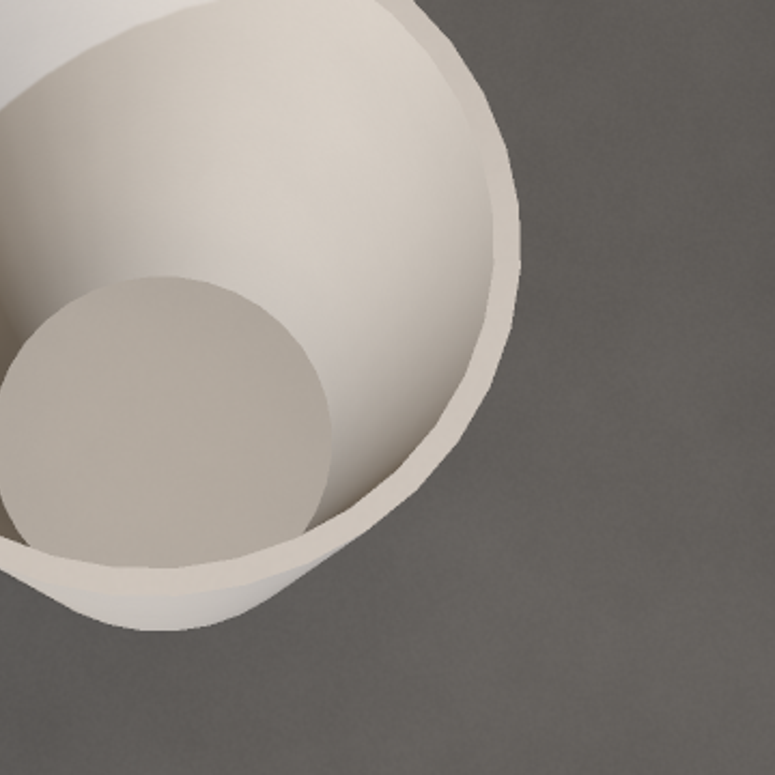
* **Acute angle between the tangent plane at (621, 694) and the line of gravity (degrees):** 90
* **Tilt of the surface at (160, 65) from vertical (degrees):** 8
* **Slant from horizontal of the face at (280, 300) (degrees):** 82
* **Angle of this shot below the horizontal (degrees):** 73
